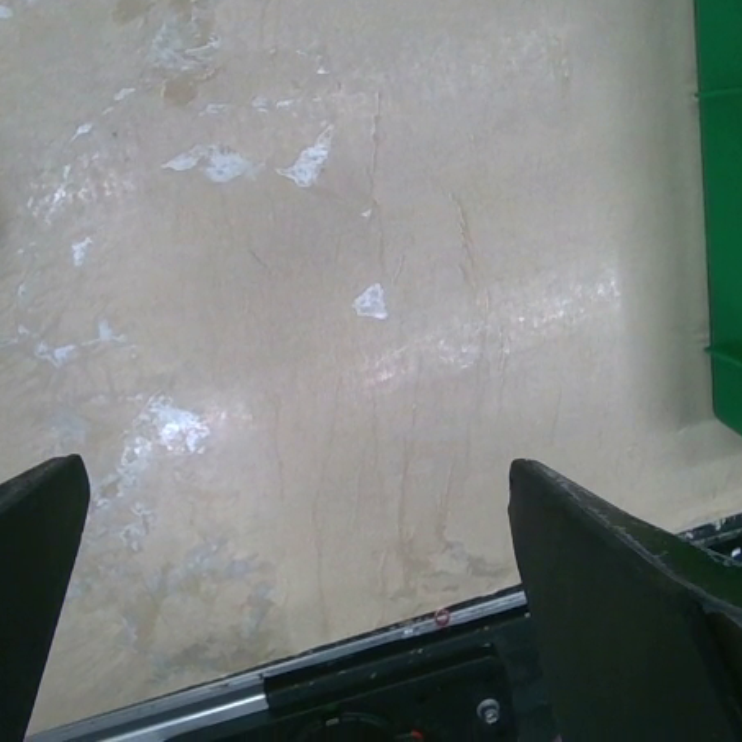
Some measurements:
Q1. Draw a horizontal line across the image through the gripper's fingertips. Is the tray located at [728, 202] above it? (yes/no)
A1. Yes.

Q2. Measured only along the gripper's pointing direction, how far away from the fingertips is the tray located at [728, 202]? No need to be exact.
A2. The tray located at [728, 202]: 186 mm.

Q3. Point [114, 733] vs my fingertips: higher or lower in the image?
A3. Point [114, 733] is lower in the image.

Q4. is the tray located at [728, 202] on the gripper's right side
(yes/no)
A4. yes

